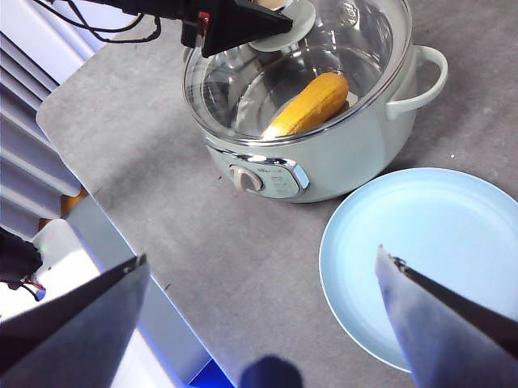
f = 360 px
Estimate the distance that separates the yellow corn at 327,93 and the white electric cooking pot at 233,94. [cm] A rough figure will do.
Approx. 13 cm
